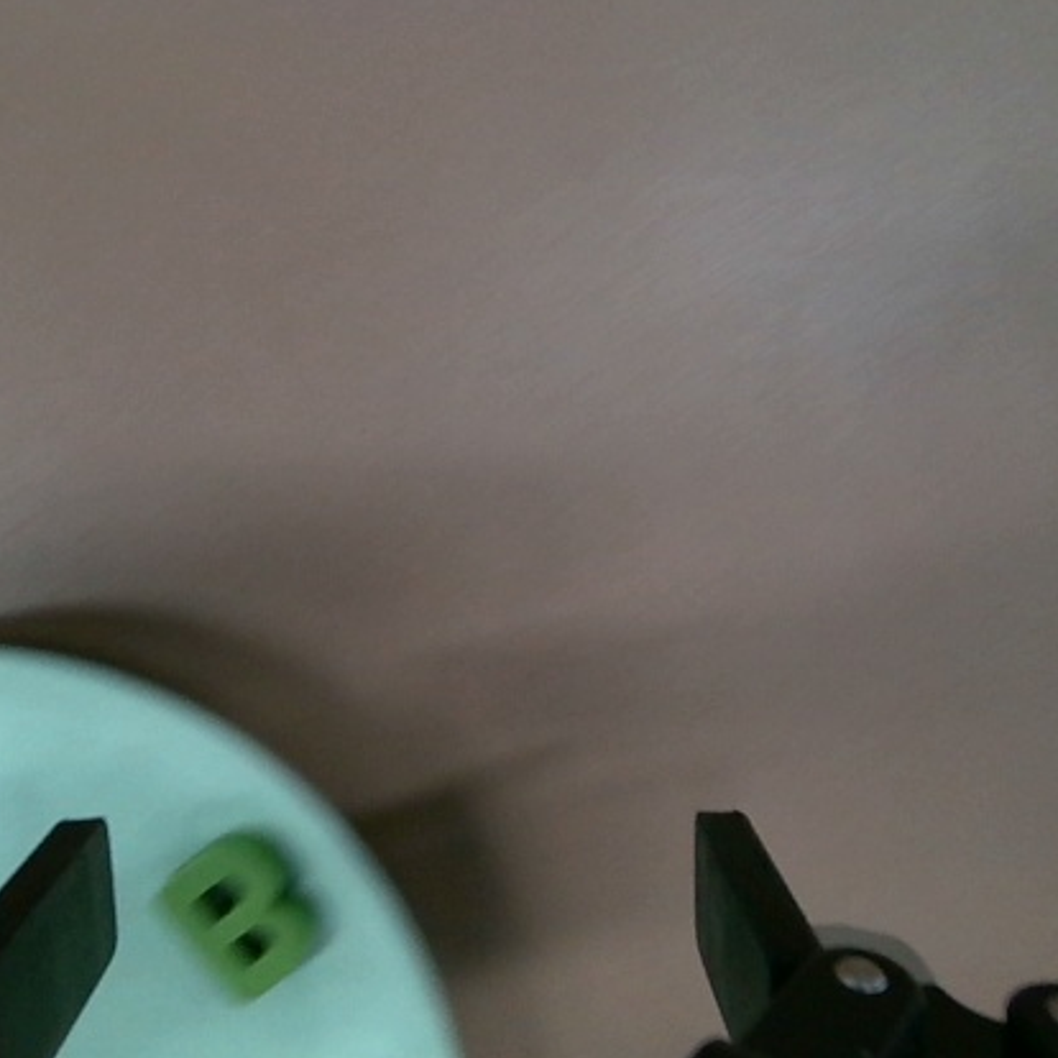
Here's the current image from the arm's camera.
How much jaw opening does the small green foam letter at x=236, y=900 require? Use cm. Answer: about 2.4 cm
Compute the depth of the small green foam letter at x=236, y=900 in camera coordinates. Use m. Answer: about 0.206 m
